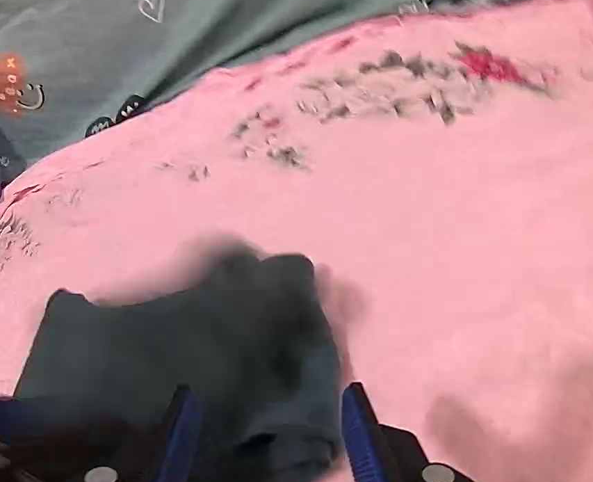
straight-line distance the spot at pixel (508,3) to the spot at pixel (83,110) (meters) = 0.73
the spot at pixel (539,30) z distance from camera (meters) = 0.45
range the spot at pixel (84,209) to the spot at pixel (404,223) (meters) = 0.42
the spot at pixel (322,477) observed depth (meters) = 0.16
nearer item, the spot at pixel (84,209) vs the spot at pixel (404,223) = spot at pixel (404,223)
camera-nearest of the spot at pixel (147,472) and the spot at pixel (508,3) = spot at pixel (147,472)
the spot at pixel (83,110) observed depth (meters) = 0.69
